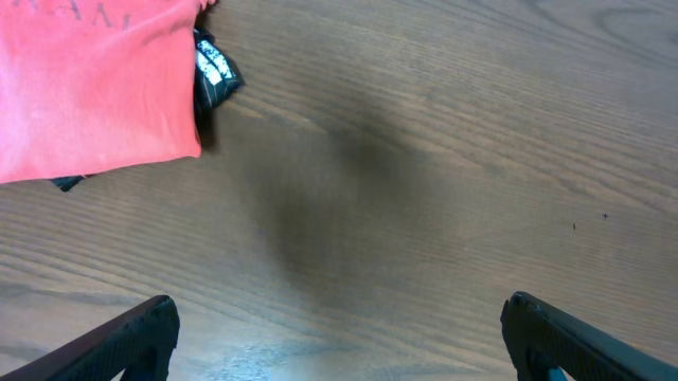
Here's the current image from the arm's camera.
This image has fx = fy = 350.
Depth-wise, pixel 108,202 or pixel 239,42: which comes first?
Pixel 108,202 is closer to the camera.
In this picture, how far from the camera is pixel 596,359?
Roughly 0.062 m from the viewpoint.
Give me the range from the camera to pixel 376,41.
0.379 m.
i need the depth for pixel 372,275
Somewhere near 0.297 m.
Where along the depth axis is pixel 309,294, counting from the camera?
About 0.286 m.
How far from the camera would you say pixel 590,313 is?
Around 0.306 m.
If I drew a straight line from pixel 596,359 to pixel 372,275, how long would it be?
About 0.239 m apart.
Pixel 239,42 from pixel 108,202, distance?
They're about 0.202 m apart.
